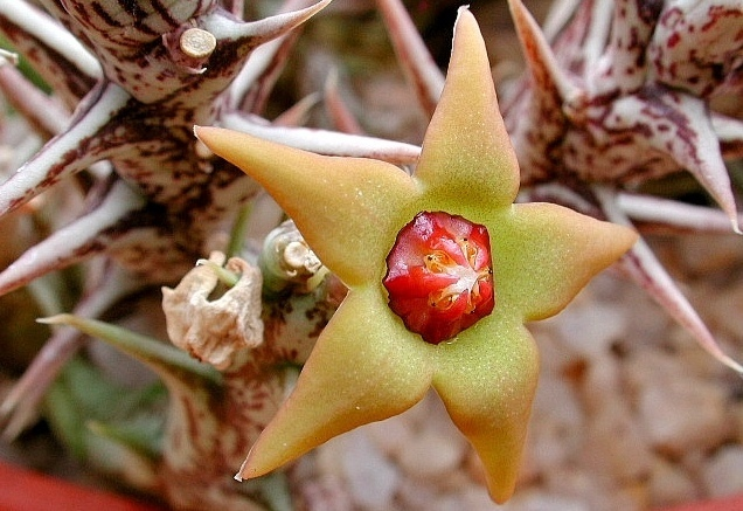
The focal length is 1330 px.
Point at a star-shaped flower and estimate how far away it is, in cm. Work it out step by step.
Position in the image: (428, 266)
Edge pixels: (403, 409), (463, 9)
Size in the image = √((463 - 403)² + (409 - 9)²) = 404 px
True size ≈ 2.5 cm
Depth = focal length · true size / size in the image = 1330 · 2.5 / 404 = 8.2 cm
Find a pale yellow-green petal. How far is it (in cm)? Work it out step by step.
Position in the image: (326, 199)
Edge pixels: (200, 126), (394, 239)
Size in the image = √((394 - 200)² + (239 - 126)²) = 225 px
True size ≈ 1.3 cm
Depth = focal length · true size / size in the image = 1330 · 1.3 / 225 = 7.7 cm
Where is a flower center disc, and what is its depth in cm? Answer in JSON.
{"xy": [441, 275], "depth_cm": 8.3}
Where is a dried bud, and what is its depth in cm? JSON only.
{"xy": [215, 315], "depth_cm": 8.7}
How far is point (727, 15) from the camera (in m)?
0.092
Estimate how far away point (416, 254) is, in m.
0.083
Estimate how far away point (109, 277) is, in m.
0.119
